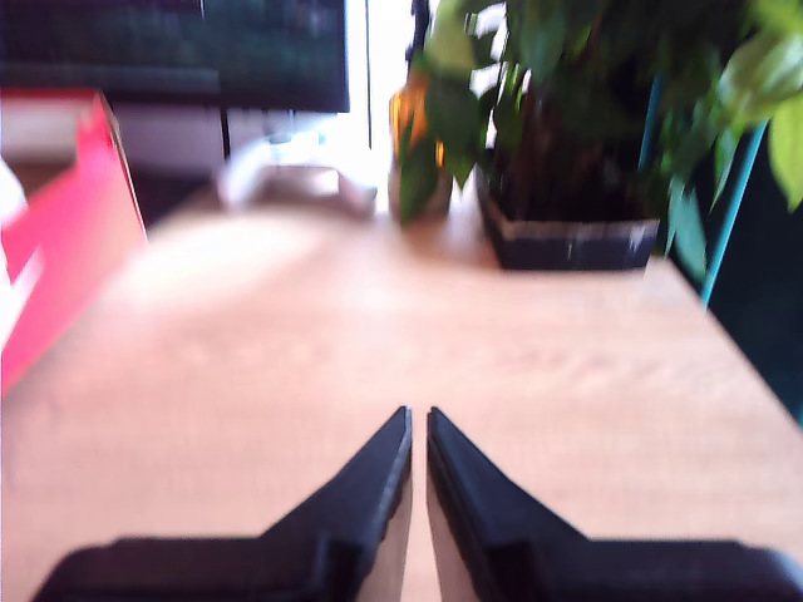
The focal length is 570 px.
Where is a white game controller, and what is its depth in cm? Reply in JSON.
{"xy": [277, 157], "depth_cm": 57.2}
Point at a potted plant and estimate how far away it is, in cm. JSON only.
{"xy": [567, 201], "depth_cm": 49.7}
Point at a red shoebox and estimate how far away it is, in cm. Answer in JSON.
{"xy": [79, 225], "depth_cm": 38.8}
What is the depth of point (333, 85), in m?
0.414
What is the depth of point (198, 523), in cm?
26.0
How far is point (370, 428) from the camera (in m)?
0.311
